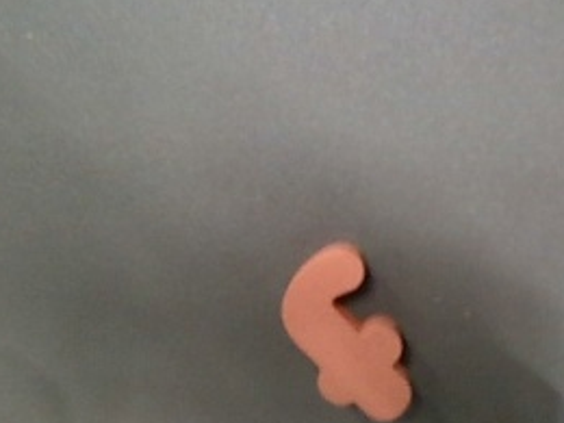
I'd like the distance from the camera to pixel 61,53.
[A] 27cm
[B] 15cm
B
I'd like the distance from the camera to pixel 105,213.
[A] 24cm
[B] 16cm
B
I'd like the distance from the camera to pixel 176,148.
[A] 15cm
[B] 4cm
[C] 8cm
A
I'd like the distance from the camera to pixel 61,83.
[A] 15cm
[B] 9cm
A
